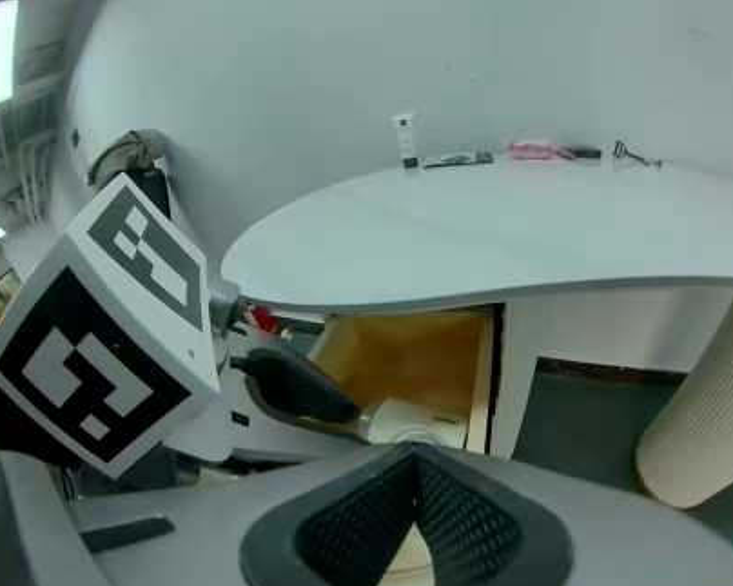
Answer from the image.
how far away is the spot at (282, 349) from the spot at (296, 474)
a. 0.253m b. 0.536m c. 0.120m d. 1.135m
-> c.
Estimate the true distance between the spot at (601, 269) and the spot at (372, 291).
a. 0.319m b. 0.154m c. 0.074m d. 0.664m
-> b.
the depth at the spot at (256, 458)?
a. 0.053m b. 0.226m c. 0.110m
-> c.
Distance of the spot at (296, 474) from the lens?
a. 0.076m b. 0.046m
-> a.
